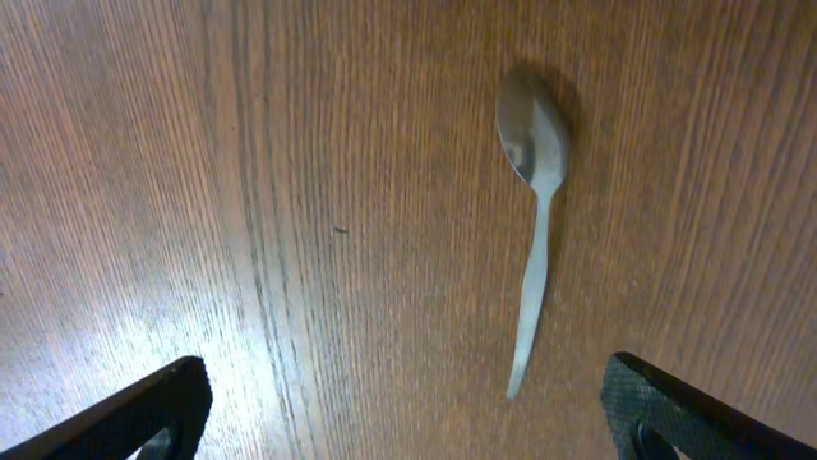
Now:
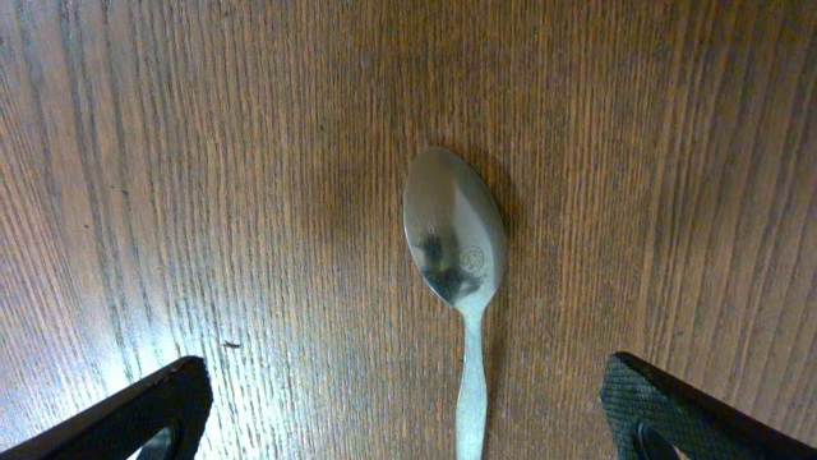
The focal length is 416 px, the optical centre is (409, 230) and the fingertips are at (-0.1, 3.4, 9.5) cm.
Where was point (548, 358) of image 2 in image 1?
[595, 247]
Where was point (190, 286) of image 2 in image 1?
[311, 181]
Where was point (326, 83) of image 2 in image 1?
[435, 11]
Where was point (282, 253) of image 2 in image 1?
[388, 153]
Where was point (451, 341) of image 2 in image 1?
[518, 230]
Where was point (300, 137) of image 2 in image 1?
[411, 56]
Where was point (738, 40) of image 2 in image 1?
out of view
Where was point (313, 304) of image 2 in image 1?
[409, 197]
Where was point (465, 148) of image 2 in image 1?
[542, 68]
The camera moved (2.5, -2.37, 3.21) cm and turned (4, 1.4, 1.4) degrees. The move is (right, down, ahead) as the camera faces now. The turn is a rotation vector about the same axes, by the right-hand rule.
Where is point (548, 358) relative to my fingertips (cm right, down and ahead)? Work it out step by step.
Same point in image 1: (595, 247)
Lens distortion: small
With the camera's turn undone = (595, 247) rotated by (-4, -1.4, -1.4) degrees = (585, 271)
Shift in y = 271 - 358 = -87 px
Pixels from centre = 271 - 230 = 41 px
Depth = (focal length * move down - pixels from centre * move ahead) / shift = (416 * (-2.37) - 41 * 3.21) / (-87) = (-985.92 - 131.61) / (-87) = -1117.53 / (-87) = 12.8 cm
Right of the camera = (x - centre x) * depth / focal length = (548 - 409) * 12.8 / 416 = 4.3 cm
Down from the camera = (y - centre y) * depth / focal length = (358 - 230) * 12.8 / 416 = 3.9 cm
Offset = (right, down, depth) - fingertips = (4.3, 3.9, 12.8) - (-0.1, 3.4, 9.5) = (4.4, 0.5, 3.3) cm
Is that point where the fingertips would close? no
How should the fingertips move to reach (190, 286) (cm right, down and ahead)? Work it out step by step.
Same point in image 1: (311, 181)
Lens distortion: small
With the camera's turn undone = (311, 181) rotated by (-4, -1.4, -1.4) degrees = (300, 213)
Shift in x = 300 - 190 = 110 px
Pixels from centre = 300 - 409 = -109 px
Depth = (focal length * move right - pixels from centre * move ahead) / shift = (416 * 2.5 - (-109) * 3.21) / 110 = (1040 - (-349.89)) / 110 = 1389.89 / 110 = 12.6 cm
Right of the camera = (x - centre x) * depth / focal length = (190 - 409) * 12.6 / 416 = -6.6 cm
Down from the camera = (y - centre y) * depth / focal length = (286 - 230) * 12.6 / 416 = 1.7 cm
Offset = (right, down, depth) - fingertips = (-6.6, 1.7, 12.6) - (-0.1, 3.4, 9.5) = (-6.5, -1.7, 3.1) cm
Is that point where the fingertips would close? no
